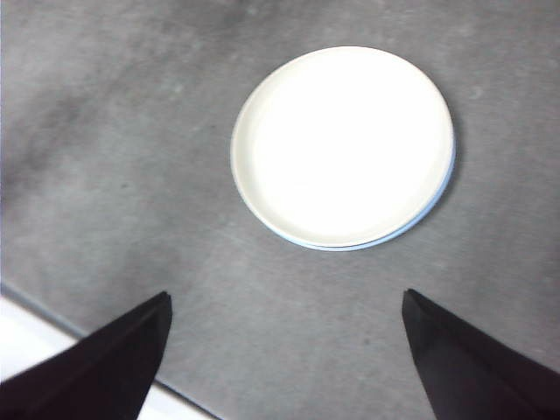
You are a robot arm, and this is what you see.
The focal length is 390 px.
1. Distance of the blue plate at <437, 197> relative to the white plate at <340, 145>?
10.9 centimetres
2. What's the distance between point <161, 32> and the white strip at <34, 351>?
40.7 centimetres
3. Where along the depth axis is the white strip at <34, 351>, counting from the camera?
40.2 centimetres
